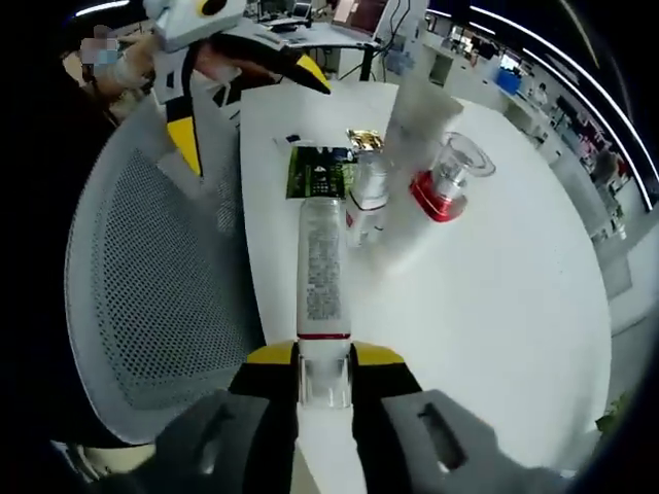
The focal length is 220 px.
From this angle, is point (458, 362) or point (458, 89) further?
point (458, 89)

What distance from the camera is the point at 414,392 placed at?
58 millimetres

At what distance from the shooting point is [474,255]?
10.31 inches

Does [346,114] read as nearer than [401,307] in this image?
No

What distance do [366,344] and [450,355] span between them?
17.1 centimetres

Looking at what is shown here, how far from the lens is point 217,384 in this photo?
135 millimetres

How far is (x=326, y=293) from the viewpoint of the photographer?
0.362 feet

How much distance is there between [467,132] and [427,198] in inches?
20.82

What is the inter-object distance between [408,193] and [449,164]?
43mm

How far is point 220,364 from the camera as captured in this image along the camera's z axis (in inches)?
5.89

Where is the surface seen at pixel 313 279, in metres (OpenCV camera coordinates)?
(-0.007, 0.017, 0.114)

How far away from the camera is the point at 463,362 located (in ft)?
0.637

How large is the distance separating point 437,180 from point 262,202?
0.707 feet

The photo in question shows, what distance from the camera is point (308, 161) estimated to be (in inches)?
12.17

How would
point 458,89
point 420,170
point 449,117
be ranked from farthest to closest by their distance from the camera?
1. point 458,89
2. point 420,170
3. point 449,117

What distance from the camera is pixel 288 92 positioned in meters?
0.437

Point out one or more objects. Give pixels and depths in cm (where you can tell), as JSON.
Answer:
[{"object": "grey mesh chair", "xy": [154, 278]}, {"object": "white bottle", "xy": [322, 273], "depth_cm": 11.5}]

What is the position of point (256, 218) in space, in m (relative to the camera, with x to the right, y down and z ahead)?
(-0.088, -0.035, 0.260)
